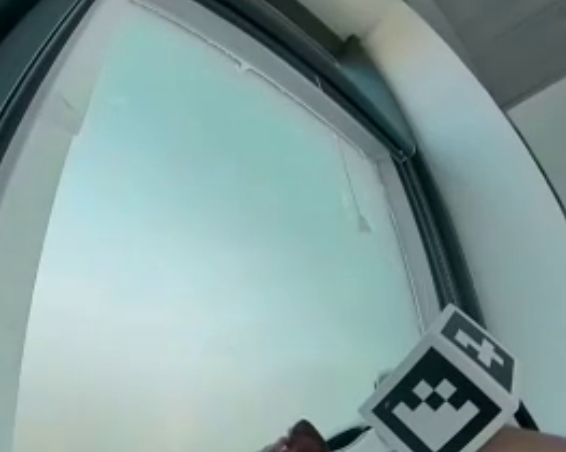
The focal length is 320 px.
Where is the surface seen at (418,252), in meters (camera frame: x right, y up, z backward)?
(0.320, -0.054, -0.777)

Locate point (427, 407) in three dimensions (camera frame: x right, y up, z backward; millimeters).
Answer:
(83, -93, -158)

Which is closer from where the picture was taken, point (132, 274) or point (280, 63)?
point (132, 274)

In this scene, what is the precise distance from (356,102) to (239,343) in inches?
24.92

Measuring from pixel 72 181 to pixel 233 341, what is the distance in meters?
0.219

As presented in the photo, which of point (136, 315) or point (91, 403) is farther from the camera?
point (136, 315)

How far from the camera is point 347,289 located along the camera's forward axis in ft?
1.714

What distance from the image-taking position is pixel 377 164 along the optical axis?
0.935m

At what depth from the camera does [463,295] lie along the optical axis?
0.706 m

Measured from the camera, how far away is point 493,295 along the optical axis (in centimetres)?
70.5

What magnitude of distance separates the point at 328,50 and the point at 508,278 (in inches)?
41.45

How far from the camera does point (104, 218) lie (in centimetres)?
27.2

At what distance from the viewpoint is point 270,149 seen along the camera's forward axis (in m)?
0.553

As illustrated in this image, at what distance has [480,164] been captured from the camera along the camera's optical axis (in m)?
0.856

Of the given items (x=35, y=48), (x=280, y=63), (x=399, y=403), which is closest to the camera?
(x=399, y=403)

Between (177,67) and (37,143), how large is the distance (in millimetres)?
294

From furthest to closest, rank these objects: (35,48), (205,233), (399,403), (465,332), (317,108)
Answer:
(317,108), (205,233), (35,48), (465,332), (399,403)

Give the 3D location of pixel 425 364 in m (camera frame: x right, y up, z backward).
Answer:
(0.081, -0.071, -0.166)

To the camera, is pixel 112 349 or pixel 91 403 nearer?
pixel 91 403

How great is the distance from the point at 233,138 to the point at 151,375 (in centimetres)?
36.6

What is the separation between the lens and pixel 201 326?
28.8 centimetres

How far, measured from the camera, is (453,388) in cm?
15.6

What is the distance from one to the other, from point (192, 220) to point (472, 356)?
0.285 meters
